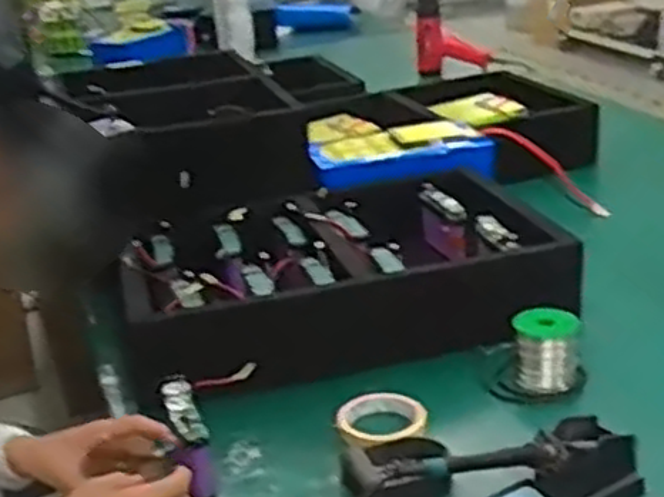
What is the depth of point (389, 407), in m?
0.996
